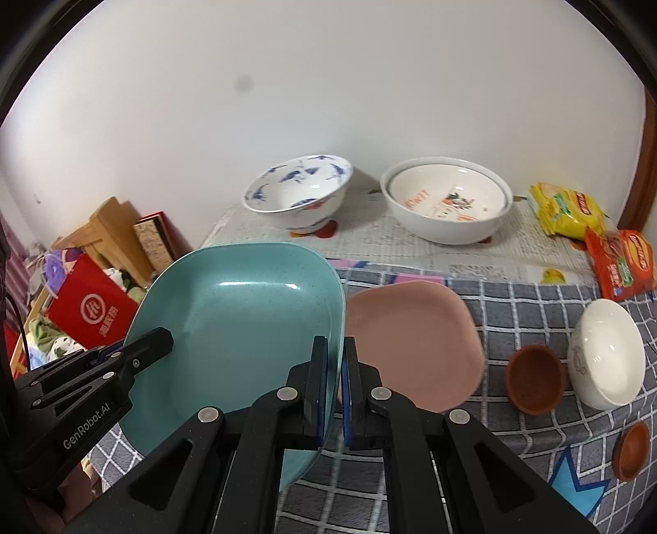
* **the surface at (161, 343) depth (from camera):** 13.8 cm.
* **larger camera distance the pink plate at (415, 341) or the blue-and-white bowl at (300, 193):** The blue-and-white bowl.
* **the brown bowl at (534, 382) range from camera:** 17.8 cm.
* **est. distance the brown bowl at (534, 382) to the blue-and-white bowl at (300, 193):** 46.4 cm.
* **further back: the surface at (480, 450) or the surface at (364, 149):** The surface at (364, 149).
